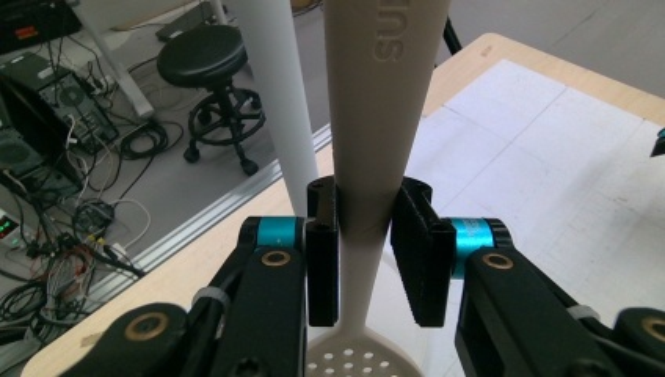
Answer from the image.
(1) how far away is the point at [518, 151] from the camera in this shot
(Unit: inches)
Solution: 20.8 in from the camera.
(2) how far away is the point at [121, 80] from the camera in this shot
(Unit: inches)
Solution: 63.9 in from the camera.
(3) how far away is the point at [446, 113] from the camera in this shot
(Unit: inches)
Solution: 23.2 in from the camera.
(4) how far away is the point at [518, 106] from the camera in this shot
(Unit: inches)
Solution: 23.2 in from the camera.
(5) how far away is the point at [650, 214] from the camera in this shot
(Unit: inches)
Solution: 17.8 in from the camera.
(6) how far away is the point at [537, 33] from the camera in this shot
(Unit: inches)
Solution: 73.9 in from the camera.
